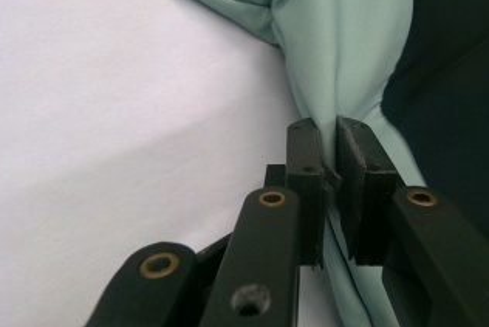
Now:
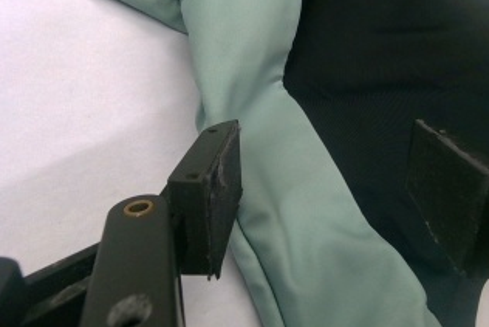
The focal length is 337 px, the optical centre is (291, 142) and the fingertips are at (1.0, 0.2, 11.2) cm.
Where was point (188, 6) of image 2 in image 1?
[285, 19]
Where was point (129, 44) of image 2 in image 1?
[212, 50]
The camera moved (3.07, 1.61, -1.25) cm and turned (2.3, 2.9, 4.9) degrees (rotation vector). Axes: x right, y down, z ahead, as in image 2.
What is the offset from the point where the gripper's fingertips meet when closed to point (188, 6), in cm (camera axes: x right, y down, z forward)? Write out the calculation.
In image 1: (285, 19)
Lens distortion: small
With the camera's turn undone = (285, 19) rotated by (-2.3, -2.9, -4.9) degrees = (258, 35)
Disparity in x = 258 - 188 = 70 px
Pixels from centre = 258 - 291 = -33 px
Depth = (focal length × move right - pixels from centre × move ahead) / disparity = (337 × 3.07 - (-33) × (-1.25)) / 70 = (1034.59 - 41.25) / 70 = 993.34 / 70 = 14.2 cm
Right of the camera = (x - centre x) × depth / focal length = (188 - 291) × 14.2 / 337 = -4.3 cm
Down from the camera = (y - centre y) × depth / focal length = (6 - 142) × 14.2 / 337 = -5.7 cm
Offset = (right, down, depth) - fingertips = (-4.3, -5.7, 14.2) - (1.0, 0.2, 11.2) = (-5.3, -5.9, 3.0) cm
Between the fingers? no
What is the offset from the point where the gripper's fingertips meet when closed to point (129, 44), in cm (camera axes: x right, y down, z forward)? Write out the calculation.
In image 1: (212, 50)
Lens distortion: small
With the camera's turn undone = (212, 50) rotated by (-2.3, -2.9, -4.9) degrees = (188, 71)
Disparity in x = 188 - 129 = 59 px
Pixels from centre = 188 - 291 = -103 px
Depth = (focal length × move right - pixels from centre × move ahead) / disparity = (337 × 3.07 - (-103) × (-1.25)) / 59 = (1034.59 - 128.75) / 59 = 905.84 / 59 = 15.4 cm
Right of the camera = (x - centre x) × depth / focal length = (129 - 291) × 15.4 / 337 = -7.4 cm
Down from the camera = (y - centre y) × depth / focal length = (44 - 142) × 15.4 / 337 = -4.5 cm
Offset = (right, down, depth) - fingertips = (-7.4, -4.5, 15.4) - (1.0, 0.2, 11.2) = (-8.4, -4.7, 4.2) cm
Between the fingers? no
